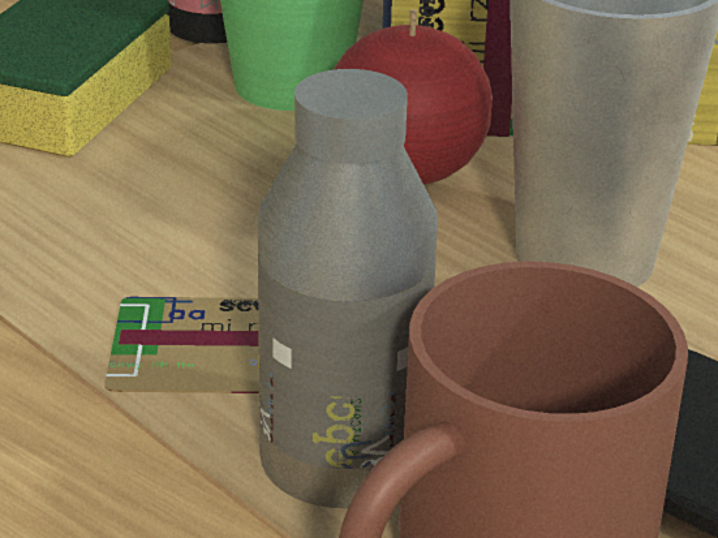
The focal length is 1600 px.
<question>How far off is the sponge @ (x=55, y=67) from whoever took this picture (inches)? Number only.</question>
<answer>25.1</answer>
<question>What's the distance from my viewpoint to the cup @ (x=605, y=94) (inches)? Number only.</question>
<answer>20.4</answer>
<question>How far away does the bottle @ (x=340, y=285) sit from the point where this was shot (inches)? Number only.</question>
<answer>16.9</answer>
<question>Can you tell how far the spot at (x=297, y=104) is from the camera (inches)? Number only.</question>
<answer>16.6</answer>
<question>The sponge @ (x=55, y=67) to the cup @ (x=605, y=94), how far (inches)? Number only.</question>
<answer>9.3</answer>
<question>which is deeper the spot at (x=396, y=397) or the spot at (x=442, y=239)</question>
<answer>spot at (x=442, y=239)</answer>
